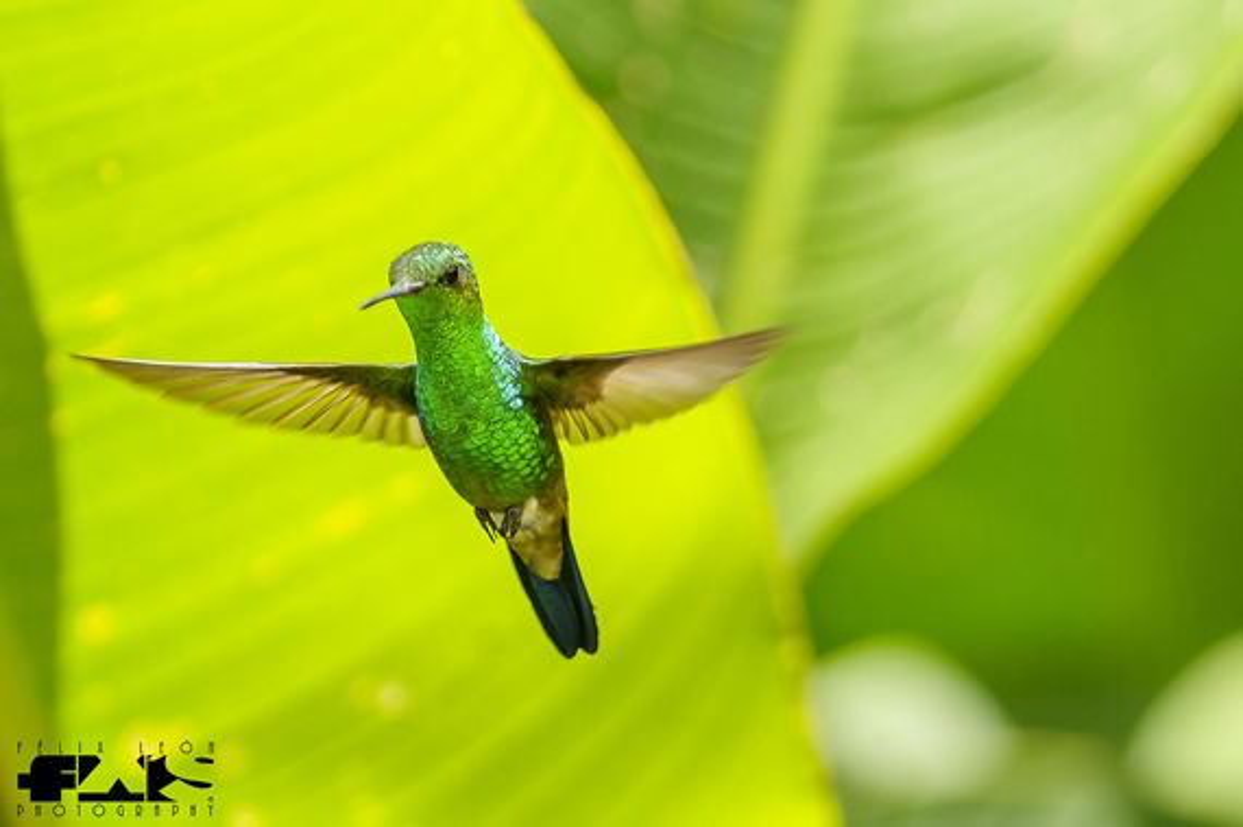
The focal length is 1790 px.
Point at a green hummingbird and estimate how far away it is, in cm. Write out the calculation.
Pixel: (474, 413)
Endpoints: (94, 361), (722, 387)
Span in the image = sqrt((722 - 94)^2 + (387 - 361)^2) = 629 px
True span: about 9.3 cm
Depth = focal length * true span / span in the image = 1790 * 9.3 / 629 = 26.5 cm
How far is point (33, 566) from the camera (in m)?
0.265
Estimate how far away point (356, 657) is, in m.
0.292
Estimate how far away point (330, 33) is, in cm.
27.7
